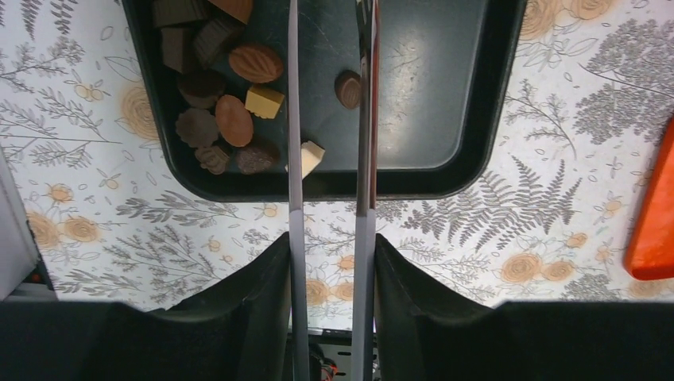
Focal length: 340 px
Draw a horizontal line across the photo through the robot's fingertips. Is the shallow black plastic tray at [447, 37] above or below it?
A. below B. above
B. above
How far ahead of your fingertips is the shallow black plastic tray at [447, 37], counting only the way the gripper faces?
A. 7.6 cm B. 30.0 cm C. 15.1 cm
C. 15.1 cm
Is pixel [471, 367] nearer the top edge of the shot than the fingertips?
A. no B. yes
A. no
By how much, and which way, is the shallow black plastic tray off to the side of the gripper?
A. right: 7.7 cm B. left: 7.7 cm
A. right: 7.7 cm
